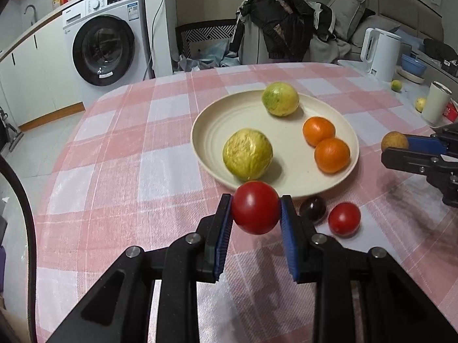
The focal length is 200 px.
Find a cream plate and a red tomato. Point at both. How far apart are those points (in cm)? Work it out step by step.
Cream plate: at (293, 172), depth ≈ 22.1 cm
Red tomato: at (255, 206), depth ≈ 10.9 cm
Offset in the image plane ≈ 4.2 cm
Depth offset = 22.1 - 10.9 = 11.2 cm
Distance = √(offset in the image plane² + depth offset²) = √(4.2² + 11.2²) = 12.0 cm
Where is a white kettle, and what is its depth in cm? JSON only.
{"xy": [380, 50], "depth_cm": 74.8}
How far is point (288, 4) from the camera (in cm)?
99.4
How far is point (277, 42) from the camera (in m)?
0.999
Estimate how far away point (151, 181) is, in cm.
19.7
